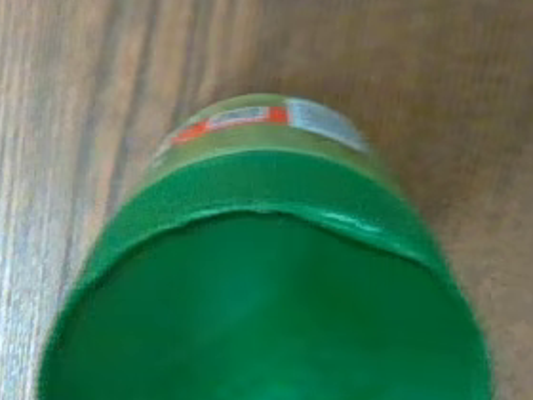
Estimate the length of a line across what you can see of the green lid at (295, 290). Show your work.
Actual span ≈ 4.9 cm
Edges: (75, 290), (458, 291)
Span in pixels = √((458 − 75)² + (291 − 290)²) = 383 px
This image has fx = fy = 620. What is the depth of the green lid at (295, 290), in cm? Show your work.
Depth = focal length × actual span / span in pixels = 620 × 4.9 / 383 = 7.9 cm
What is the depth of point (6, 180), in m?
0.166
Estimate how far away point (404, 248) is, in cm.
7.7
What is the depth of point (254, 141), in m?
0.103
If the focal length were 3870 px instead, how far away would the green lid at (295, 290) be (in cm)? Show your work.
Depth = focal length × actual span / span in pixels = 3870 × 4.9 / 383 = 49.5 cm
